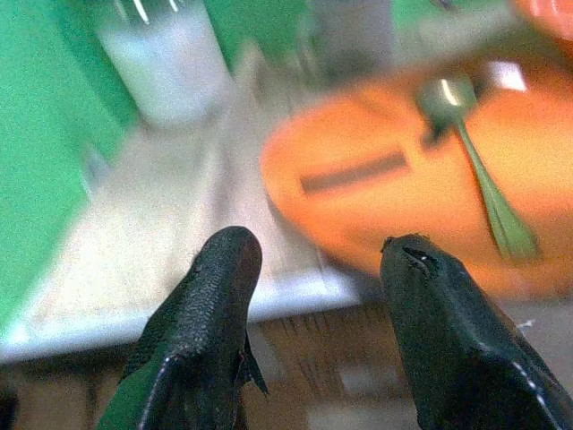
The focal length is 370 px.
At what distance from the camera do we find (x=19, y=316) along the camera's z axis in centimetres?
26.0

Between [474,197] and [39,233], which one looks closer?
[474,197]

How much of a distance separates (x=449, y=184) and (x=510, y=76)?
11.9 centimetres

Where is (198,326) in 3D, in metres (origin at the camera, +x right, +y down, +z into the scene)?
(-0.015, 0.018, 0.061)

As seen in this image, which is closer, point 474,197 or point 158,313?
point 158,313

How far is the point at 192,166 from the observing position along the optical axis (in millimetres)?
335

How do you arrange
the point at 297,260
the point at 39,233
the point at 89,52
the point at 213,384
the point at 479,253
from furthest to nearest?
the point at 89,52
the point at 39,233
the point at 297,260
the point at 479,253
the point at 213,384

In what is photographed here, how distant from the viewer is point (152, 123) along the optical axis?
393mm

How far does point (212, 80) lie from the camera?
0.371 m

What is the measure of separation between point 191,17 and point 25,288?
0.269 m

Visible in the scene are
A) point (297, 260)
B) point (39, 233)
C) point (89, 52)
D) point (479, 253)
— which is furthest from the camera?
point (89, 52)

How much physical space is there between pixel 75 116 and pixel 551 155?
0.372 meters

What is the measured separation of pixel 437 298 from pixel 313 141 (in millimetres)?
238

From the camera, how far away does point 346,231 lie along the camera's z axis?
231mm

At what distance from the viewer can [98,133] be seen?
1.147ft

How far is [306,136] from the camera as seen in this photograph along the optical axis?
0.294 meters

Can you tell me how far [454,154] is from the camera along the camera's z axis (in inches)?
9.95

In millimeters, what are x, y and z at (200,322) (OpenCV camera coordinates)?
(-15, 18, 62)

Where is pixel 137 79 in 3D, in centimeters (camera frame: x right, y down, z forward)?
(-14.5, -13.2, 35.1)

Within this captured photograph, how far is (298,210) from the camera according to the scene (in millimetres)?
247

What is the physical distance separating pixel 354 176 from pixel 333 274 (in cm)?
8.1

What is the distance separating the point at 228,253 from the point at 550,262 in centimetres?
17.0
